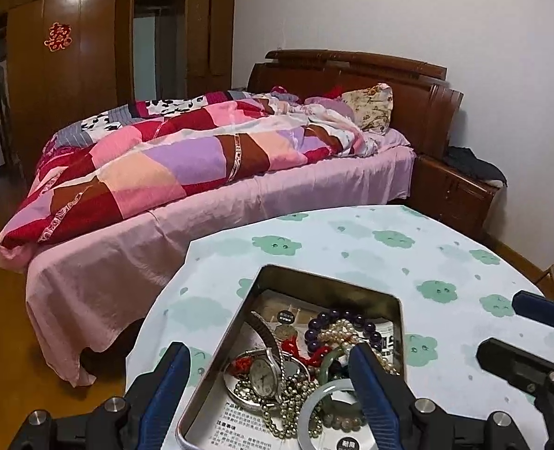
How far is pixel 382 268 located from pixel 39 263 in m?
0.790

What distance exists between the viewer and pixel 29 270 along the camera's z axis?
561 millimetres

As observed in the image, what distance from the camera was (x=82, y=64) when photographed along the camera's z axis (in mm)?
2095

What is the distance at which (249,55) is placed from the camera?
9.753ft

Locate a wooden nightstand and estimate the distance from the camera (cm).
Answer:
(452,193), 143.2 cm

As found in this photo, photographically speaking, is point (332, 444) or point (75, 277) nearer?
point (332, 444)

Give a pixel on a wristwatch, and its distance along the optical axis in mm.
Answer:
(265, 373), 208 mm

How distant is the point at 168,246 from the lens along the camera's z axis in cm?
78.2

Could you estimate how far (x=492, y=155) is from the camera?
1461 millimetres

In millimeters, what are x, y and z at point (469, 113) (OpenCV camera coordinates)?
(1259, -796, 1500)

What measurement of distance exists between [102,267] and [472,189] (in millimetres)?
1707

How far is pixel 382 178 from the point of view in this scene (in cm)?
141.2

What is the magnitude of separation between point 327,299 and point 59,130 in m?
3.198

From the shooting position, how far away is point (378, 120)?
64.27 inches

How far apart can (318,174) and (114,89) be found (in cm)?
265.4

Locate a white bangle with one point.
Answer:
(338, 439)

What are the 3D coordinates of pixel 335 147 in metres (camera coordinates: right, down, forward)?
(0.274, -0.372, 1.313)

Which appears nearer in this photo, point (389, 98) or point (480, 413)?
point (480, 413)

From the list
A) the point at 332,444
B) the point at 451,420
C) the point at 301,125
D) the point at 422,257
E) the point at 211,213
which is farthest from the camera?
the point at 301,125

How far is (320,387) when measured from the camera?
0.614 ft
